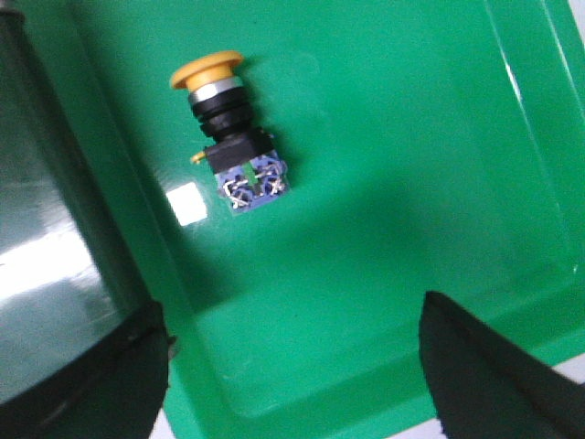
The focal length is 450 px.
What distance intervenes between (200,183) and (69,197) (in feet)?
0.241

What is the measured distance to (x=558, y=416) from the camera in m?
0.064

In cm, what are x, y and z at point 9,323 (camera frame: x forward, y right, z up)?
(18.2, -11.5, -4.6)

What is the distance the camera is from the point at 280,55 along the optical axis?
0.828ft

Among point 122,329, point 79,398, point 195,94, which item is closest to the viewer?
point 79,398

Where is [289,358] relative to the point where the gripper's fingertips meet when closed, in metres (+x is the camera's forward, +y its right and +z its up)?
(0.140, -0.004, -0.054)

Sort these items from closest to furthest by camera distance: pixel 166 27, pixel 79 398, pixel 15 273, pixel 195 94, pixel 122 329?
pixel 79 398, pixel 122 329, pixel 15 273, pixel 195 94, pixel 166 27

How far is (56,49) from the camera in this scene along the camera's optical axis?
0.229 metres

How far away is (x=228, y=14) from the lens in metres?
0.250

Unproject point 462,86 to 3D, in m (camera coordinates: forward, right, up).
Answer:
(0.259, 0.096, 0.071)

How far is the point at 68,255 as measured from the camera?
0.185 meters

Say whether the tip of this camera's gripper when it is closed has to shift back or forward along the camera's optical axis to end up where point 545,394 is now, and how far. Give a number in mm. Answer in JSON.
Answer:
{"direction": "back", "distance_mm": 47}

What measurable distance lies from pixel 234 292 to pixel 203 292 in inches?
0.68

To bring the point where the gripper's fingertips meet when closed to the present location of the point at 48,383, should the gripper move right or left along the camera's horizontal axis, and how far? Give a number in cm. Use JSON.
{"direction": "left", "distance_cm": 4.3}

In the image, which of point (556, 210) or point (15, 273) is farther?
point (556, 210)

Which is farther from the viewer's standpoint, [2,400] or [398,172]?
[398,172]

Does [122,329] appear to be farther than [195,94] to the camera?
No

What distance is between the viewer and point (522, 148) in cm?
26.4

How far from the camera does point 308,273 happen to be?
0.843ft

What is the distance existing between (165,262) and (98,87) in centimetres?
10.1

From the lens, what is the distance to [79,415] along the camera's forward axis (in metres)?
0.070

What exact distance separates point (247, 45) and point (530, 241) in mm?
200

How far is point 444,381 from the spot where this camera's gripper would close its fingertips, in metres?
0.037

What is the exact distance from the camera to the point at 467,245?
264 millimetres

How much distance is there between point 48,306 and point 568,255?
277 mm

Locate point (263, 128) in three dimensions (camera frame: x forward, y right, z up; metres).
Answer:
(0.252, -0.018, 0.046)

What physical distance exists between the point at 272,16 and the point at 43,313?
0.616 ft
